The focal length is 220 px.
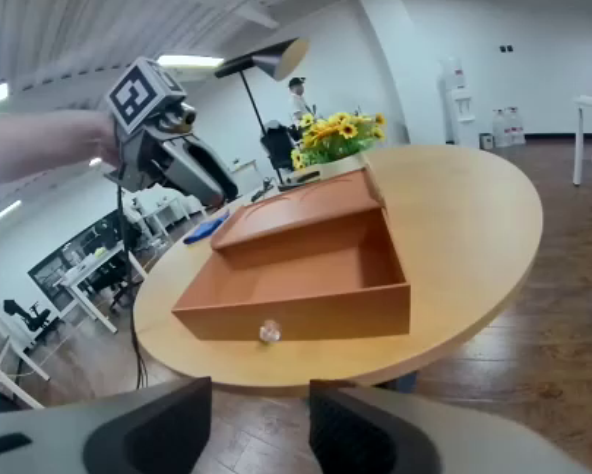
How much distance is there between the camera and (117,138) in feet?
0.828

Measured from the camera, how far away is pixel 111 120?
0.246 m

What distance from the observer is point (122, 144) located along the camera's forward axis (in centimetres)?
24.8

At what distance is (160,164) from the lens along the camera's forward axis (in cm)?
24.8

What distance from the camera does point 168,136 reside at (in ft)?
0.807

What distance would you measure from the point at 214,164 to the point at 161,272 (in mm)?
398

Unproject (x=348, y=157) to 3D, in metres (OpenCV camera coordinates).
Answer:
(0.133, -0.200, 0.554)

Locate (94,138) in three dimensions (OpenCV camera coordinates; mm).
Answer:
(-292, -164, 244)

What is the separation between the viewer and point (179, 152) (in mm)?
245

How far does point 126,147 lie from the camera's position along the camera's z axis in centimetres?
24.6

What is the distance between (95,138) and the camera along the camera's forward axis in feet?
0.801

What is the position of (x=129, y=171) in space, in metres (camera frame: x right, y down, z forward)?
(-0.232, -0.102, 0.262)

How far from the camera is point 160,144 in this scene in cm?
23.4
